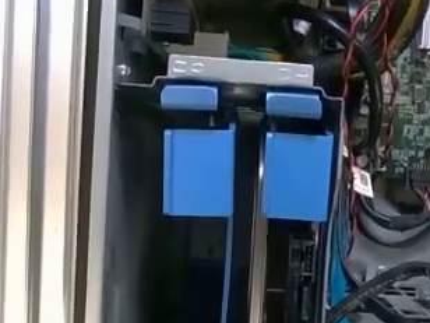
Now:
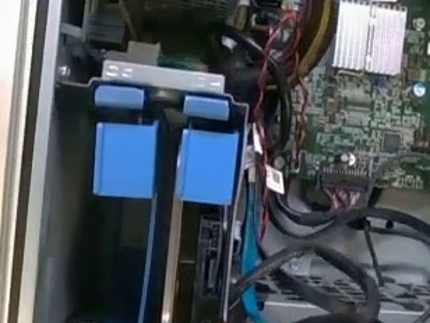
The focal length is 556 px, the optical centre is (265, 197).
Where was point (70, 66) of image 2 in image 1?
[130, 64]
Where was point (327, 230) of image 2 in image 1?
[421, 234]
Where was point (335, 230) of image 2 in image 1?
[429, 233]
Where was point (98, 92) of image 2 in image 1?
[164, 93]
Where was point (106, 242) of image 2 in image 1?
[176, 256]
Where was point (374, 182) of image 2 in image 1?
out of view
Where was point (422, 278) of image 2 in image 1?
out of view
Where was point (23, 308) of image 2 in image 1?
out of view
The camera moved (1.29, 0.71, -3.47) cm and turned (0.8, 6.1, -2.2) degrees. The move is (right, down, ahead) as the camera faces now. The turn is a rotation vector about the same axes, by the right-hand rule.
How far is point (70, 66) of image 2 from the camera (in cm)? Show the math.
Match in image 1: (130, 64)
Lens distortion: small
Corrected for the turn = (130, 64) rotated by (-0.8, -6.1, 2.2) degrees = (71, 62)
Disparity in y = 62 − 66 = -4 px, too small to triangulate
Depth by eye ≈ 19.6 cm
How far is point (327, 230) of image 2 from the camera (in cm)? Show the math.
Match in image 1: (421, 234)
Lens distortion: small
Corrected for the turn = (421, 234) rotated by (-0.8, -6.1, 2.2) degrees = (357, 246)
Disparity in x = 357 − 327 = 30 px
Pixels from centre = 357 − 265 = 92 px
Depth = (focal length × move right − pixels from centre × move ahead) ÷ disparity = (556 × 1.29 − 92 × (-3.47)) ÷ 30 = (717.24 − (-319.24)) ÷ 30 = 1036.48 ÷ 30 = 34.5 cm
